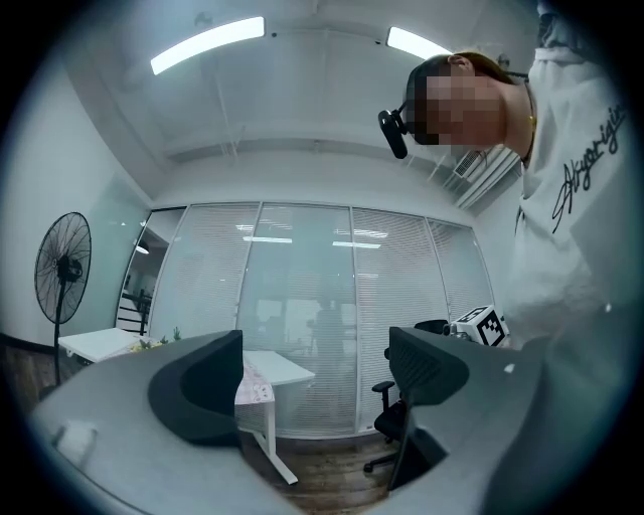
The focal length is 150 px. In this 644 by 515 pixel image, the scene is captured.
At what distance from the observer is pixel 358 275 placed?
4.861 feet

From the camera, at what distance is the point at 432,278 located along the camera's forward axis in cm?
153.9

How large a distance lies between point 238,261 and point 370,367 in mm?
1618

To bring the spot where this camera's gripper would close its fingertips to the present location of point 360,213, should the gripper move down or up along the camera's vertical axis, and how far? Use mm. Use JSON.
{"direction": "up", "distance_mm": 590}

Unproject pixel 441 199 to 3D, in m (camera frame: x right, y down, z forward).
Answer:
(2.026, -0.978, 2.101)

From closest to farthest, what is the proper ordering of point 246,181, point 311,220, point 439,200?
point 311,220 → point 246,181 → point 439,200

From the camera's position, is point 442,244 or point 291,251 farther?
point 442,244

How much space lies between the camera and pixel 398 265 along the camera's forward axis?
5.142 feet

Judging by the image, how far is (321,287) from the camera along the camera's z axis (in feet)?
4.612

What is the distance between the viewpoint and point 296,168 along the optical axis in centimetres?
203.0

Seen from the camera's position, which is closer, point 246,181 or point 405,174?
point 246,181

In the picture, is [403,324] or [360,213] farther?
[360,213]

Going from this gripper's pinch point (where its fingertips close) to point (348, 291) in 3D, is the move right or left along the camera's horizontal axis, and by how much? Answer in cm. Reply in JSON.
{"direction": "right", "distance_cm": 24.8}

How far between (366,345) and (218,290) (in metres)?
1.486

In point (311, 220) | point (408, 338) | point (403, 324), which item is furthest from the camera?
point (311, 220)

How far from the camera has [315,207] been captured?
5.850 ft

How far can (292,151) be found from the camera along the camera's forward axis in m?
2.197

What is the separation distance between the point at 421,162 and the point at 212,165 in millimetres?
3656

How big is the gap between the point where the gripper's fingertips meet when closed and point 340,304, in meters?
1.312

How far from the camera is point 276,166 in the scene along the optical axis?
2.028 metres

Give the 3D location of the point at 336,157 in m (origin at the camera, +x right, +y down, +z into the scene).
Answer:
(0.241, -1.621, 2.203)

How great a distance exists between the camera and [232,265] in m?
1.425

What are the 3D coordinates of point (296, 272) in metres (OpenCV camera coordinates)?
(-0.244, 0.144, 1.447)

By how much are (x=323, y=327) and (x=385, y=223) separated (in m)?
1.393

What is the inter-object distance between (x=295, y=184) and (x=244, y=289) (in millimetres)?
1446

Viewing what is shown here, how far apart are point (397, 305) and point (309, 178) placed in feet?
6.282

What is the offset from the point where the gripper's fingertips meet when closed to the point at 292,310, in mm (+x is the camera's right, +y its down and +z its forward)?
(-270, 422, 1192)
